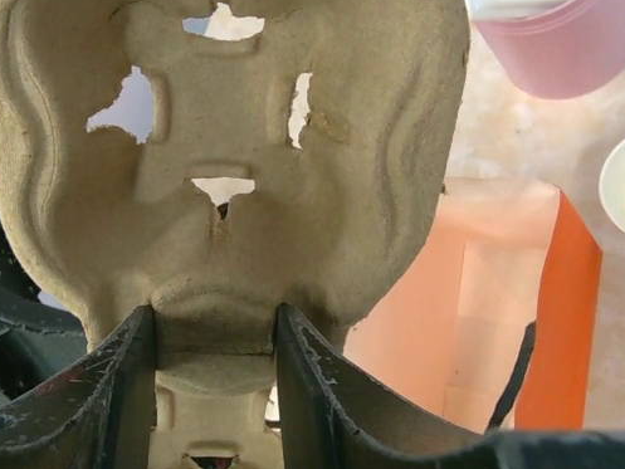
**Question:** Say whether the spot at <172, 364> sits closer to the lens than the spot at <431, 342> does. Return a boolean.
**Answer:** True

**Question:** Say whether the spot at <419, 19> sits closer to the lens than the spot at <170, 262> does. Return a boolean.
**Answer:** True

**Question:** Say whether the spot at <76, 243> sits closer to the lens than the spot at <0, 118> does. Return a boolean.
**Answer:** False

